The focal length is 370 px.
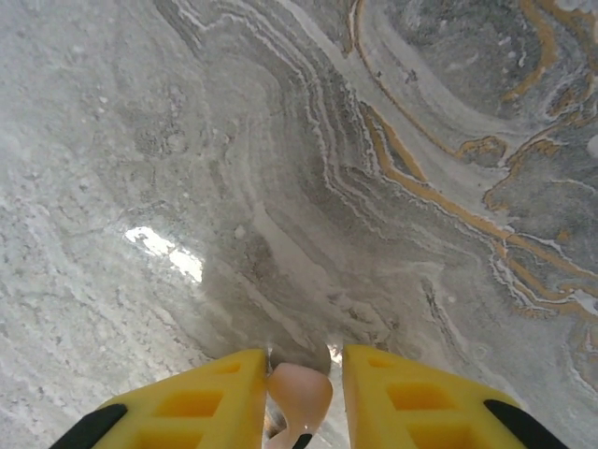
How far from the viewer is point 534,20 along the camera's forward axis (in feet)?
0.232

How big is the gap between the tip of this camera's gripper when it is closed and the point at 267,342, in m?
0.011

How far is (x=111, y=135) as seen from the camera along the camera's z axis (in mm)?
80

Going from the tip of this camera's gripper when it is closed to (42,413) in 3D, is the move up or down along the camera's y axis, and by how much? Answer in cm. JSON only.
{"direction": "down", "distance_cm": 1.8}

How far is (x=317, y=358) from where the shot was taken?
0.309 ft

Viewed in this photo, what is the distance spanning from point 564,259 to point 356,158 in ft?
0.179

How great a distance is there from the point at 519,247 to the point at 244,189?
65 millimetres

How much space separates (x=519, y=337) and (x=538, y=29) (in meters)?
0.070

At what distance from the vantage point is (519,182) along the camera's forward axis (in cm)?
8.0

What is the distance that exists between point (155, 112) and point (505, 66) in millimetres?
73

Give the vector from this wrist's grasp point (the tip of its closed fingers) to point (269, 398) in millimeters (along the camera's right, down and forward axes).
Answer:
(-9, 11, 4)

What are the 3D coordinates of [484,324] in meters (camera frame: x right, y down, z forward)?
(0.046, 0.025, 0.090)

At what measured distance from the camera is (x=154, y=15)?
0.240 feet

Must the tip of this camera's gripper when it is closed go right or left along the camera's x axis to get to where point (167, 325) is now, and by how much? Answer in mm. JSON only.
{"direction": "left", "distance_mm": 35}

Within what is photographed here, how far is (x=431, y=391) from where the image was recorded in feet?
0.230

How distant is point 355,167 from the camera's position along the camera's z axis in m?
0.080

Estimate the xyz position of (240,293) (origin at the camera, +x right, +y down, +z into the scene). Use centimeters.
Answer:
(-1.5, 1.7, 9.0)

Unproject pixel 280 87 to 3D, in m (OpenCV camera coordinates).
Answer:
(-0.004, -0.029, 0.076)

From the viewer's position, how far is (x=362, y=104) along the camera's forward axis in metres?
0.076

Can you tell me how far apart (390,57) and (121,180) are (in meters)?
0.064

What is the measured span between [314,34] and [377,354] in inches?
2.78

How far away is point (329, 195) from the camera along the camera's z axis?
8.2 cm
